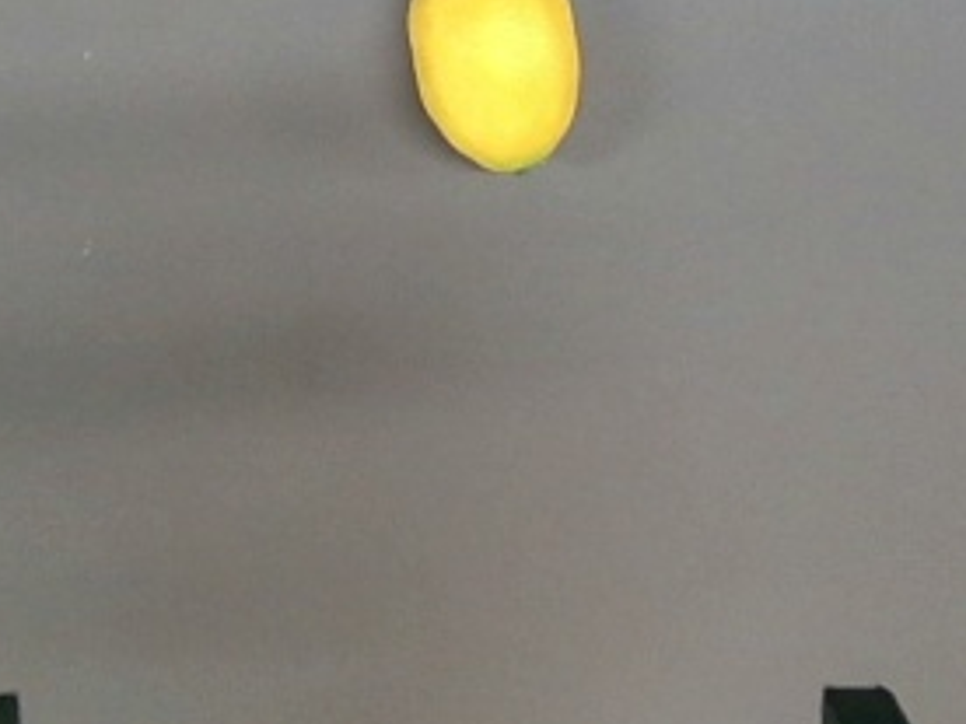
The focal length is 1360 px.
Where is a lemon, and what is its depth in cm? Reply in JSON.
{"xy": [495, 50], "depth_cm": 49.2}
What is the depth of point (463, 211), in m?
0.56
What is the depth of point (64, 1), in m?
0.54
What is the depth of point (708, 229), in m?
0.56
